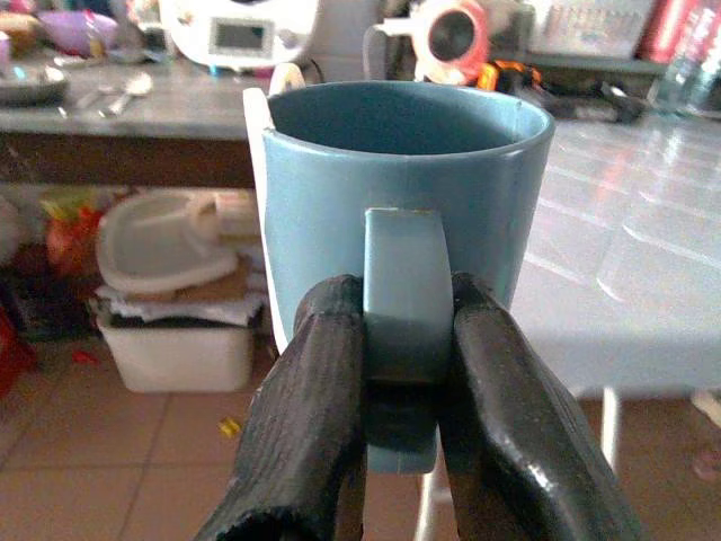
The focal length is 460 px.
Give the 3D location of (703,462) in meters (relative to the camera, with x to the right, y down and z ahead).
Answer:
(0.776, 0.449, 1.032)

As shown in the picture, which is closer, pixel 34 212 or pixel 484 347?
pixel 484 347

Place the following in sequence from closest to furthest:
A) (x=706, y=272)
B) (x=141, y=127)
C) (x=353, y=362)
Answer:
(x=353, y=362)
(x=706, y=272)
(x=141, y=127)

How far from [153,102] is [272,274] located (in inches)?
24.58

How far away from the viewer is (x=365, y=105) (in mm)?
156

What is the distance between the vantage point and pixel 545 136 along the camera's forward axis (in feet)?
0.340

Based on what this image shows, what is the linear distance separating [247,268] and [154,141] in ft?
1.812

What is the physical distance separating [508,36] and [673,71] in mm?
304

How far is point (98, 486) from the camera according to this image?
2.932ft

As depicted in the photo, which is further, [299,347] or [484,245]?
[484,245]

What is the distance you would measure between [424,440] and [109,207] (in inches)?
52.46

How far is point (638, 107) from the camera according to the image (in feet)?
2.365

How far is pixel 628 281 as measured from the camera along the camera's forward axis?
27.5 centimetres

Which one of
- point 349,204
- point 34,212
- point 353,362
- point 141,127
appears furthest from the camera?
point 34,212

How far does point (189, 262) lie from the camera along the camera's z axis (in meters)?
1.052

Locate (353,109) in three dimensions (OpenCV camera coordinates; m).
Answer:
(-0.002, -0.052, 0.156)

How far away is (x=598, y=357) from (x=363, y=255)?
7.15 inches

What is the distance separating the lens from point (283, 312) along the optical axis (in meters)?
0.124

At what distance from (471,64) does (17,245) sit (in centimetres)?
114.8

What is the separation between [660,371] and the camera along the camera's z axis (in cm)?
23.3

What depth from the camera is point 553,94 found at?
740 millimetres

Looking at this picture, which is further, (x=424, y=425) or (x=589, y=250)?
(x=589, y=250)

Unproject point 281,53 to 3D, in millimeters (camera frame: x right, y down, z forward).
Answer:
(-148, -396, 862)
